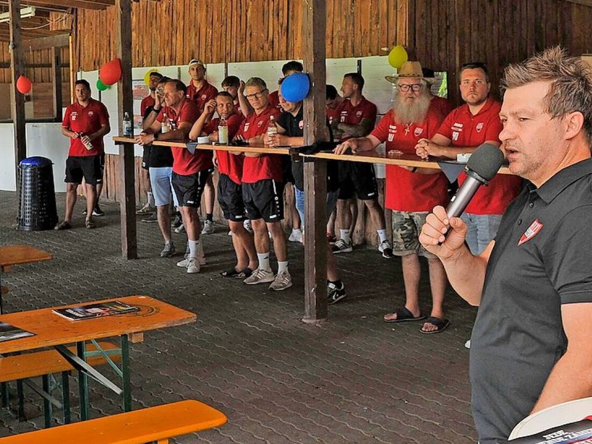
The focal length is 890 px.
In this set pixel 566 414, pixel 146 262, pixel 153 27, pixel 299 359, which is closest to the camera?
pixel 566 414

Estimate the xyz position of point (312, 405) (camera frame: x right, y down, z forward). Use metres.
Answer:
(0.09, 0.99, 4.83)

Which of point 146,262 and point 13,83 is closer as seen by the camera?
point 146,262

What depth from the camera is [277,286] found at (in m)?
7.58

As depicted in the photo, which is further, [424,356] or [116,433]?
[424,356]

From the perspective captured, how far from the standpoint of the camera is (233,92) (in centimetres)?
927

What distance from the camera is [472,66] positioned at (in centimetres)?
574

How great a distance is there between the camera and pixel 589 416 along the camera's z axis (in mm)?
1787

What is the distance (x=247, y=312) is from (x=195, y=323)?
18.5 inches

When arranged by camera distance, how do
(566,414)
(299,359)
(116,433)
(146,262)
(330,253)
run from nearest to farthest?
(566,414)
(116,433)
(299,359)
(330,253)
(146,262)

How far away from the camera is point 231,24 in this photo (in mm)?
11601

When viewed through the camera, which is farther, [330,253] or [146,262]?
[146,262]

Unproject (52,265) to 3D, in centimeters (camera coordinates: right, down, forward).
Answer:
(-241, 43, 885)

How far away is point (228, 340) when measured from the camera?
6121 millimetres

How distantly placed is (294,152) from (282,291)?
4.89 feet

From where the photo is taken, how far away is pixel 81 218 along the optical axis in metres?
12.1

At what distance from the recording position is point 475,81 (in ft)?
18.5

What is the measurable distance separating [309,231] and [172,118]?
267cm

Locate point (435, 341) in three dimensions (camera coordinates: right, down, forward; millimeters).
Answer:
(940, 804, 6020)

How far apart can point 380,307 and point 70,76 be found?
1262 cm

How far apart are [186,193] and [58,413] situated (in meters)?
3.71

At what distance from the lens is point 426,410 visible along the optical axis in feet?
15.5

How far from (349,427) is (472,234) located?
6.16 feet
